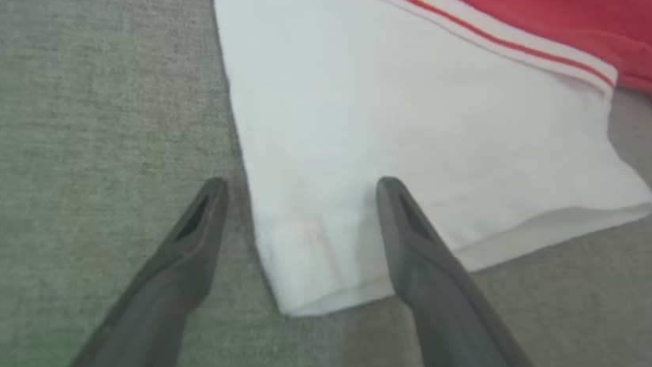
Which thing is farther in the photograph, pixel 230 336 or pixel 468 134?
pixel 468 134

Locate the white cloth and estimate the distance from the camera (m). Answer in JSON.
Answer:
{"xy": [408, 116], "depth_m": 0.127}

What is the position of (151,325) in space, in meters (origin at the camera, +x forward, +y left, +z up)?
(0.066, 0.031, -0.025)

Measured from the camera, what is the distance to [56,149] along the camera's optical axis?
87 mm

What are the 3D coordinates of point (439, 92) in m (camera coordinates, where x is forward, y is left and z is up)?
(0.135, -0.039, 0.031)

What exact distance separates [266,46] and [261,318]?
8.1 cm

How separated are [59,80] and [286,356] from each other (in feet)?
0.294

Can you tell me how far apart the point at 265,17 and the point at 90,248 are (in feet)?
0.285

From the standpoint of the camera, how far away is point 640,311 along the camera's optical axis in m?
0.126

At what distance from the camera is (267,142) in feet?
0.351

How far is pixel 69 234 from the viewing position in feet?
0.264

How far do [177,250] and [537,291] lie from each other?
0.101 meters

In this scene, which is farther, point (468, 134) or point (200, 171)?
point (468, 134)

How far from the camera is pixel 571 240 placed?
0.129 metres

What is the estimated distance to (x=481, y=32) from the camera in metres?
0.152

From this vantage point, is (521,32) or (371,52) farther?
(521,32)

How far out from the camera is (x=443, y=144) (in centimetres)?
12.6

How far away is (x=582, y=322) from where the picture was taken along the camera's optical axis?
116 millimetres
